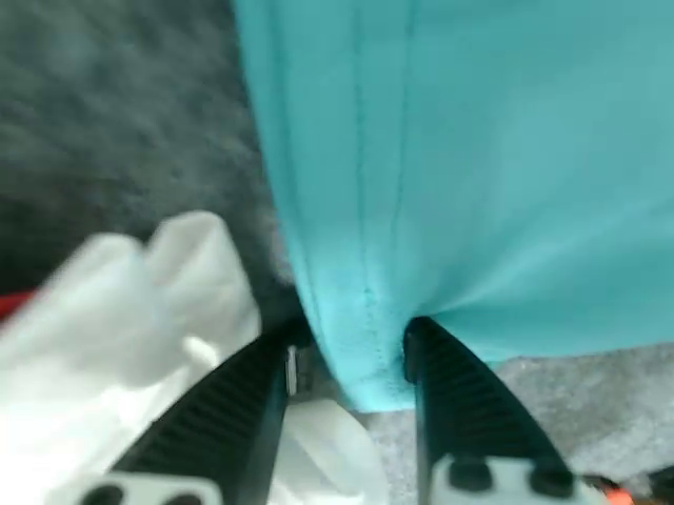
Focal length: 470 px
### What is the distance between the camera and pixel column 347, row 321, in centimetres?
11.5cm

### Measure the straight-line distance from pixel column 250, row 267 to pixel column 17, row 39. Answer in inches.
2.3in

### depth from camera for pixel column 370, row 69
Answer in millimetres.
80mm

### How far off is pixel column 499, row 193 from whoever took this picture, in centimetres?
10.4cm

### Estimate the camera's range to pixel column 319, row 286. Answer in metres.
0.108m

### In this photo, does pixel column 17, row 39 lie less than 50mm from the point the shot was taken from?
nope

